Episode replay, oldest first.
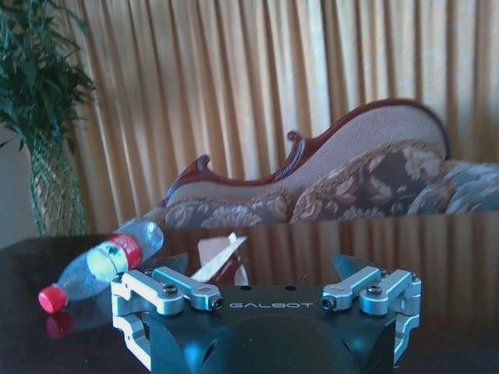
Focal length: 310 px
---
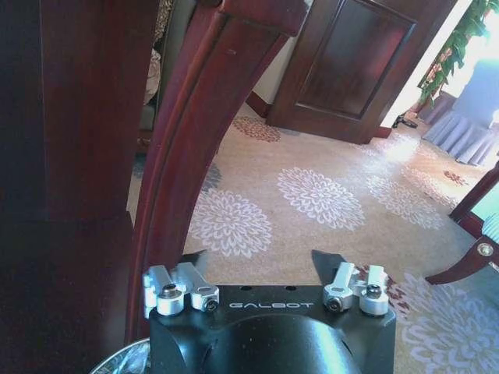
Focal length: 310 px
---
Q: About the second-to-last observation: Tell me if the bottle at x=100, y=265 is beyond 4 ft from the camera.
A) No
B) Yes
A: A)
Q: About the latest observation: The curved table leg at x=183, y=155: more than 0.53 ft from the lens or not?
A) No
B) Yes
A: B)
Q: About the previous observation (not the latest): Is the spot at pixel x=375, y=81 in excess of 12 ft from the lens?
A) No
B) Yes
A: A)
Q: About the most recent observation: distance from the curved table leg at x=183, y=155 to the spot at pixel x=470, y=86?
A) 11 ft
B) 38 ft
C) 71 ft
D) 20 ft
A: A)
